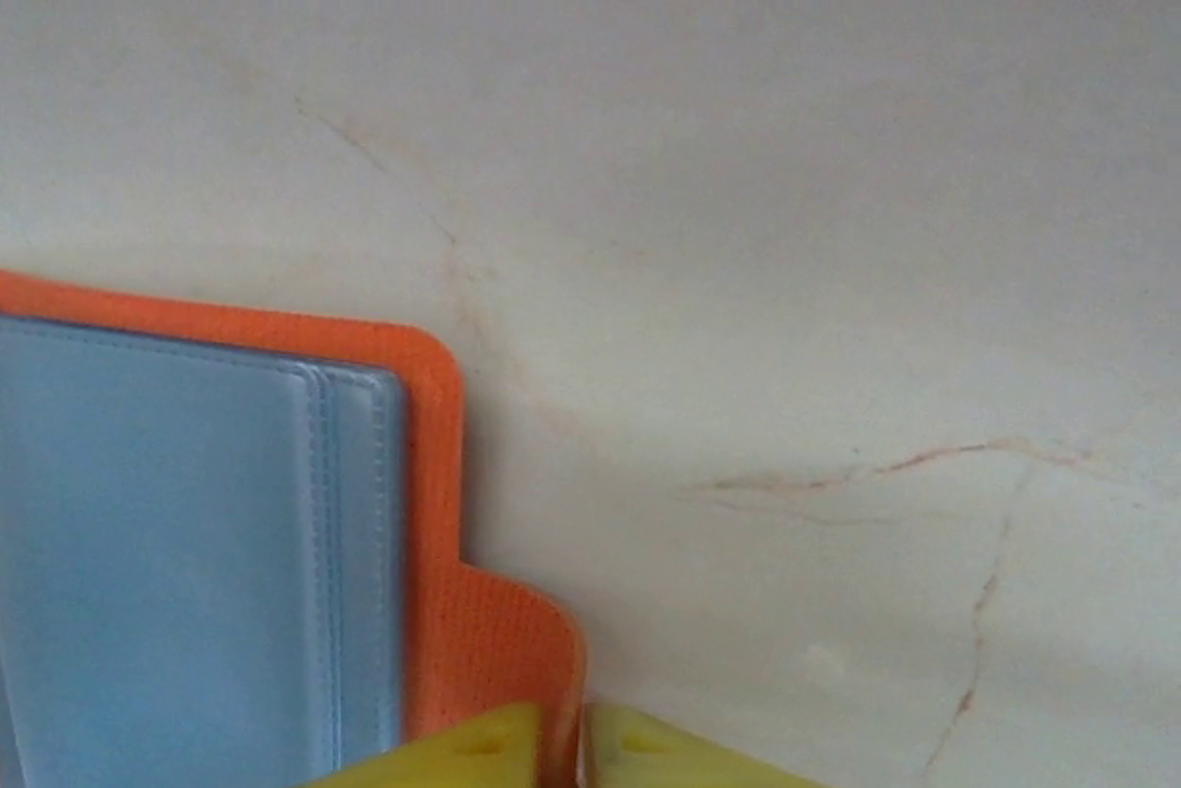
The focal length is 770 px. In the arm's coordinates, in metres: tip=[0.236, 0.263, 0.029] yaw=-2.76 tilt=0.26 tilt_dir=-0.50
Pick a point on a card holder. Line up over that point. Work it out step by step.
Card holder: pixel (172, 565)
Spot straight below the gripper: (577, 697)
Offset right in the picture: about -0.059 m
Offset up in the picture: about 0.015 m
Picture right, in the arm's axes = (cos(yaw), sin(yaw)) = (cos(-2.76), sin(-2.76)) = (-0.928, -0.372)
Picture up, in the arm's axes = (-sin(yaw), cos(yaw)) = (0.372, -0.928)
Move = offset right * picture right + offset up * picture up = -0.059 * (-0.928, -0.372) + 0.015 * (0.372, -0.928) = (0.060, 0.008) m
New position = tip + move = (0.236, 0.263) + (0.060, 0.008) = (0.296, 0.271) m
Distance to move = sqrt(0.060^2 + 0.008^2) = 0.061 m
Lined up before the move (within 0.02 m)? 0.061 >= 0.02, so no
